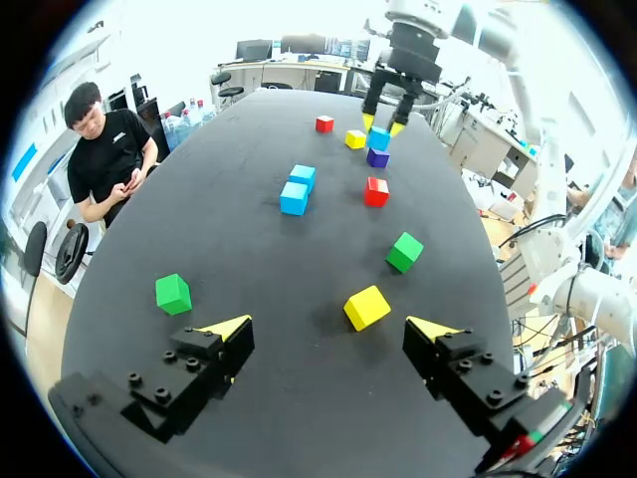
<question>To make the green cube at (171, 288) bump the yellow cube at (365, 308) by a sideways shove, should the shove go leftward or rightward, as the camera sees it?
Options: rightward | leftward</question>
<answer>rightward</answer>
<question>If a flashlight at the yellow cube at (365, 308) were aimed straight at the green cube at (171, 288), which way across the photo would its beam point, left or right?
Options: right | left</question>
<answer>left</answer>
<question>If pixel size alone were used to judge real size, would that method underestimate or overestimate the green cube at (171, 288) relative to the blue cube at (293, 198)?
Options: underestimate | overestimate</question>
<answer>overestimate</answer>
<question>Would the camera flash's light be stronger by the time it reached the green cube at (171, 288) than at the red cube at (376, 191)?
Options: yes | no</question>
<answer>yes</answer>
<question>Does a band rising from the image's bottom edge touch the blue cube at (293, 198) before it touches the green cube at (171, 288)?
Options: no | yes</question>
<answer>no</answer>
